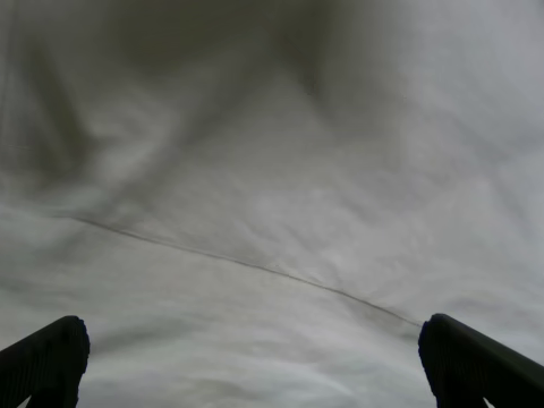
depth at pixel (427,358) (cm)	9.5
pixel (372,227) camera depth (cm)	18.0
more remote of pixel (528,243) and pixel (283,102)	pixel (528,243)
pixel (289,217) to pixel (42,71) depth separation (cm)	4.5
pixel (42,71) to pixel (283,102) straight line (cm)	8.7
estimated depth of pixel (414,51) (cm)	16.3
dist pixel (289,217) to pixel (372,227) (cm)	4.4
